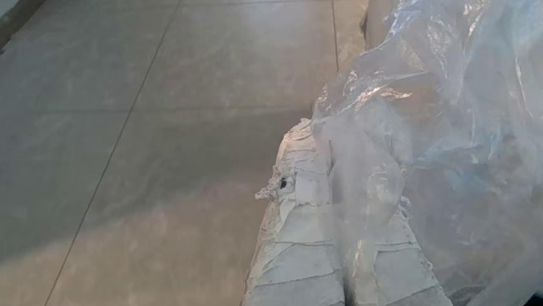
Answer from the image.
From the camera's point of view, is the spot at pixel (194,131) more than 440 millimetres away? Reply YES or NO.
YES
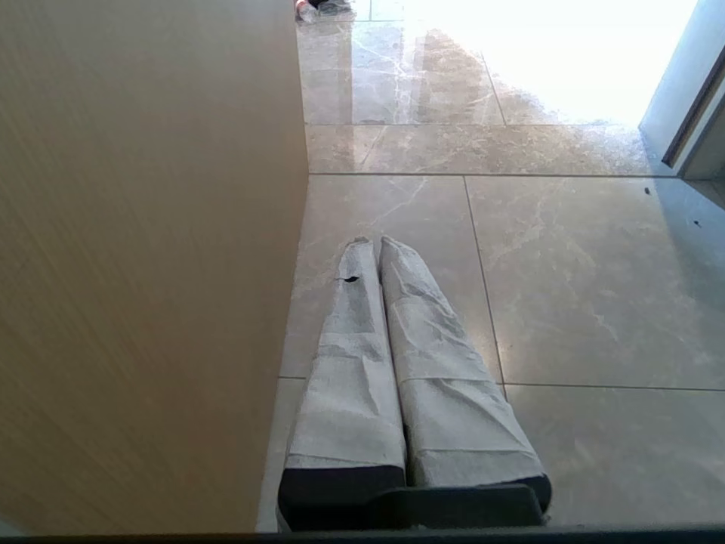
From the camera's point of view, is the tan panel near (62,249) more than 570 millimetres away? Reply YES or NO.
NO
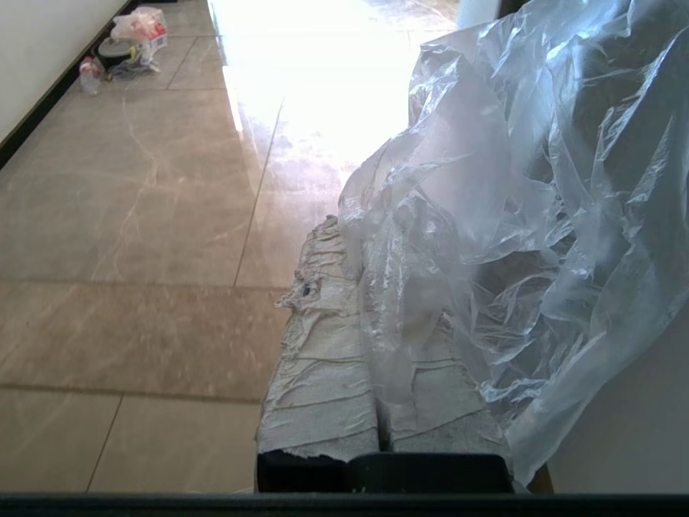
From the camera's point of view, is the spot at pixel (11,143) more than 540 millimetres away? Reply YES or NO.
YES
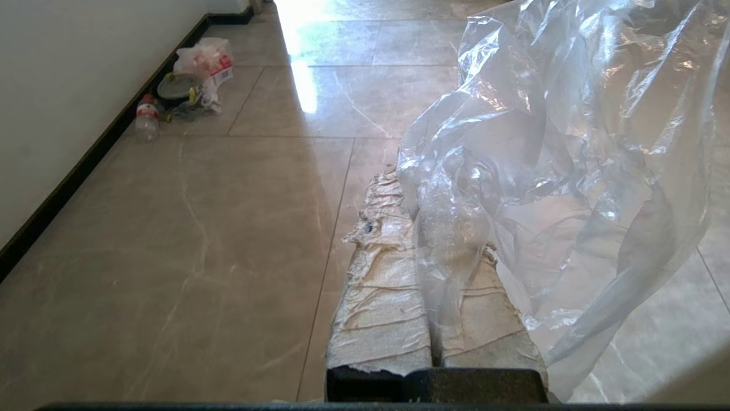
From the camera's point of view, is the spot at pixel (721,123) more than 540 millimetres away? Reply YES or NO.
YES
